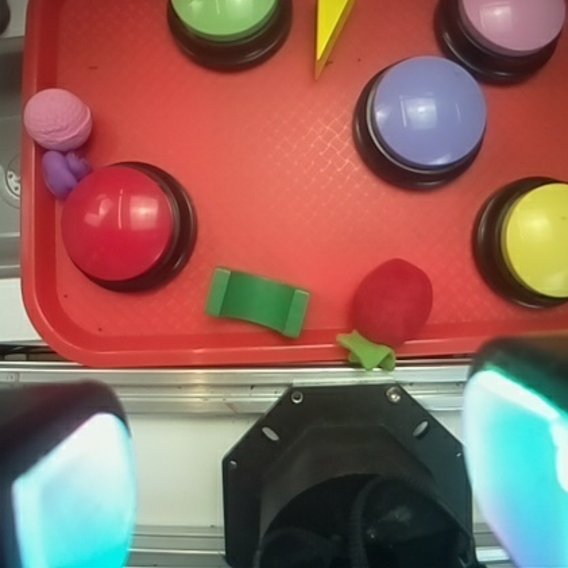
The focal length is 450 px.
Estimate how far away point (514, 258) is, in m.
0.269
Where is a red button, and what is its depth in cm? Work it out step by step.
Pixel: (116, 216)
Edge pixels: (76, 265), (157, 185)
Size in pixels = √((157 - 76)² + (265 - 185)²) = 114 px
Physical size ≈ 7.2 cm
Distance from the camera = focal length · physical size / size in pixels = 450 · 7.2 / 114 = 28.4 cm
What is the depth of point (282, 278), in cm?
29.8
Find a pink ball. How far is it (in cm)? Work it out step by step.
Pixel: (57, 119)
Edge pixels: (23, 119), (91, 119)
Size in pixels = 91 - 23 = 68 px
Physical size ≈ 4.3 cm
Distance from the camera = focal length · physical size / size in pixels = 450 · 4.3 / 68 = 28.5 cm
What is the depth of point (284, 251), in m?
0.299
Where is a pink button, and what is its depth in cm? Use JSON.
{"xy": [512, 2], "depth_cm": 27.9}
